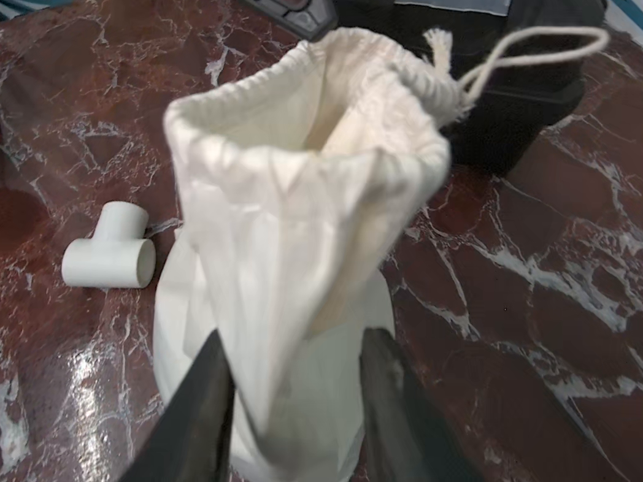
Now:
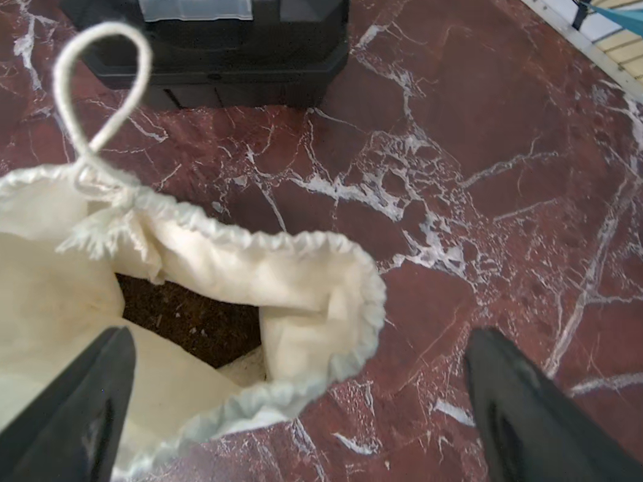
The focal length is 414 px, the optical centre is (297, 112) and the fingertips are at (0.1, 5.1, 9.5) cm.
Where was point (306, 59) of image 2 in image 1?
[541, 84]
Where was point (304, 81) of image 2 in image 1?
[521, 120]
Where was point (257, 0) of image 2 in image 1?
out of view
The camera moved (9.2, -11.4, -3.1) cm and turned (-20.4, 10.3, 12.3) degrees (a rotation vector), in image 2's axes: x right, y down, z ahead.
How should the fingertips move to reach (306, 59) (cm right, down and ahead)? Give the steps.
Match in image 1: (541, 84)
Lens distortion: small
Corrected for the turn = (541, 84) rotated by (20.4, -10.3, -12.3) degrees = (442, -111)
Disparity in y = -111 − 59 = -170 px
Pixels from centre = -111 − 112 = -223 px
Depth = (focal length × move down − pixels from centre × move ahead) / disparity = (414 × (-11.4) − (-223) × (-3.1)) / (-170) = (-4719.6 − 691.3) / (-170) = -5410.9 / (-170) = 31.8 cm
Right of the camera ≈ 0.7 cm
Down from the camera ≈ -3.8 cm
Offset = (right, down, depth) − fingertips = (0.7, -3.8, 31.8) − (0.1, 5.1, 9.5) = (0.6, -8.9, 22.3) cm
Between the fingers? no
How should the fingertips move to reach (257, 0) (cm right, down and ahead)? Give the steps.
Match in image 1: out of view, so can't triangulate
Depth by eye ≈ 26.2 cm
Right of the camera ≈ -2.5 cm
Down from the camera ≈ -6.6 cm
Offset = (right, down, depth) − fingertips = (-2.5, -6.6, 26.2) − (0.1, 5.1, 9.5) = (-2.6, -11.7, 16.7) cm
Between the fingers? no
